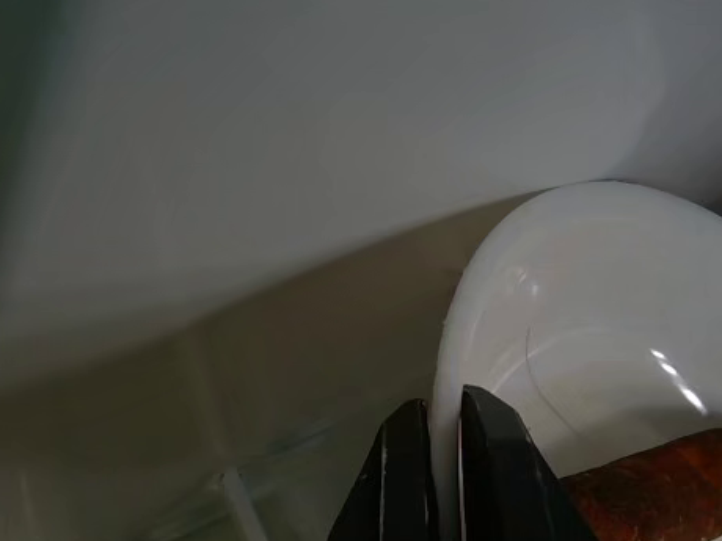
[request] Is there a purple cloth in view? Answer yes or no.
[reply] No
[request] For this image, is the camera closer to point column 680, row 226 or not, when compared with the reddish-orange sausage near column 678, row 490? Answer yes or no.
[reply] No
[request] Where along the depth axis is the white bowl near column 639, row 342, counting from the camera (inches)? Answer in a sentence.
[reply] As far as I can tell, the white bowl near column 639, row 342 is 7.1 inches from the camera.
